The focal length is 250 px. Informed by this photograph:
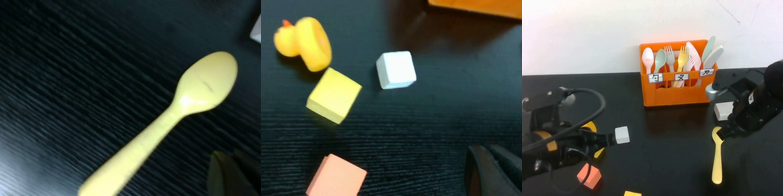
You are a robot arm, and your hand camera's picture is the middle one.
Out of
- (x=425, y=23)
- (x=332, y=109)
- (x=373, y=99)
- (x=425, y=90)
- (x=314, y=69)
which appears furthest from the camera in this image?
(x=425, y=23)

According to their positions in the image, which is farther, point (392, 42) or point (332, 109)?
point (392, 42)

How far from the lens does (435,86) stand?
0.319 m

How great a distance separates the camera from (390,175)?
0.263 meters

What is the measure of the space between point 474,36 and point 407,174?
232 mm

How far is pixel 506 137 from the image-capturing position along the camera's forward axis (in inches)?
13.30

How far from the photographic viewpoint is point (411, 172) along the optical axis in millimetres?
272

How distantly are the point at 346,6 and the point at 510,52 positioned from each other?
0.261 metres

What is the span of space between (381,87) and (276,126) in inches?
4.64

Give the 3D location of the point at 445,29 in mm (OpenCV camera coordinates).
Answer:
(79, -103, 356)

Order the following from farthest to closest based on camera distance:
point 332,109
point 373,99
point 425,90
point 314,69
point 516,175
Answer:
point 425,90 → point 373,99 → point 314,69 → point 332,109 → point 516,175

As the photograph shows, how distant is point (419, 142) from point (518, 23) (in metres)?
0.292

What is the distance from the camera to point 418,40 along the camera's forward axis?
332 millimetres

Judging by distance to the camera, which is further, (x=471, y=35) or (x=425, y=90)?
(x=471, y=35)

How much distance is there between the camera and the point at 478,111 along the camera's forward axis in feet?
1.095

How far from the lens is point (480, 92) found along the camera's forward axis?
1.130 ft

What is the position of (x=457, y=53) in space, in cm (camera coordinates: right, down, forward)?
(9.5, -6.8, 35.1)

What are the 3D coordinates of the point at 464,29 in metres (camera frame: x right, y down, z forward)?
(0.111, -0.108, 0.371)

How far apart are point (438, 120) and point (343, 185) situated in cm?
14.7

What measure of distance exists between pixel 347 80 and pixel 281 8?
0.391 ft

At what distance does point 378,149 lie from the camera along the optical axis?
26.6 centimetres

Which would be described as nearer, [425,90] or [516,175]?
[516,175]

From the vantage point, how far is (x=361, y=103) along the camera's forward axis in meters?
0.274
